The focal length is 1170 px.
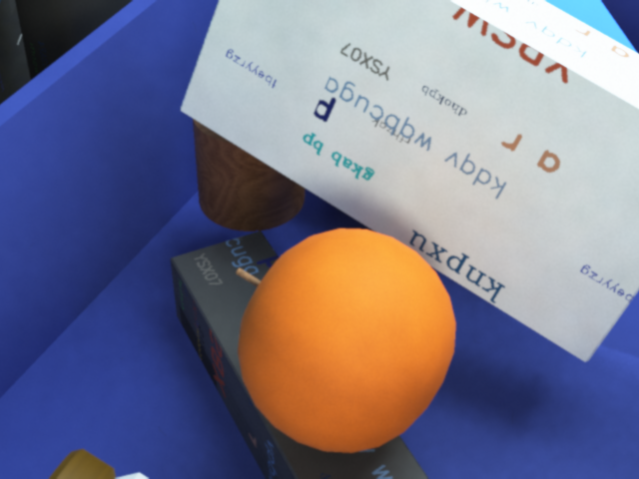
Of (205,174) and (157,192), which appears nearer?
(205,174)

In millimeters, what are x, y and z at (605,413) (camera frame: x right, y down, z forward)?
(117, 71, 478)

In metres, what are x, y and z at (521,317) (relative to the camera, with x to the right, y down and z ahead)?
(0.076, 0.029, 0.439)

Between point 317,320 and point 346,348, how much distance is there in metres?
0.013

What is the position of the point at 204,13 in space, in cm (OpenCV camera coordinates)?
(-5.4, -10.5, 54.3)

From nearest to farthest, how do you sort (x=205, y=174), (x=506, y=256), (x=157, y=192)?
(x=506, y=256) < (x=205, y=174) < (x=157, y=192)

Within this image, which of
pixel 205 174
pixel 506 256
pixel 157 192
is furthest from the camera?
pixel 157 192

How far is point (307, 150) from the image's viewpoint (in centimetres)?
44.8

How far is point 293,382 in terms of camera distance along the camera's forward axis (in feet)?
1.226

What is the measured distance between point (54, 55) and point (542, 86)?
9.84 inches

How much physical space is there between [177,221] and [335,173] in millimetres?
148

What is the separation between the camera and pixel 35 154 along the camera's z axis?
1.498 feet

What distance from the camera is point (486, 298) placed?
0.442 metres

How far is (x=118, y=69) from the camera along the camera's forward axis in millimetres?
492

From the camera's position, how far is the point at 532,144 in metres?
0.407

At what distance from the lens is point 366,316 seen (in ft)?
1.211

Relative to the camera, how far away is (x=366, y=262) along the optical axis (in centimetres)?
37.9

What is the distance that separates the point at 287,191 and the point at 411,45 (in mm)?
115

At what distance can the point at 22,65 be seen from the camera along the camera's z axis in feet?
2.065

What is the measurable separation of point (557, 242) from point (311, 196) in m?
0.191

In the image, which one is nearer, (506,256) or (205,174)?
(506,256)

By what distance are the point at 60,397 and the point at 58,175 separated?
0.093m
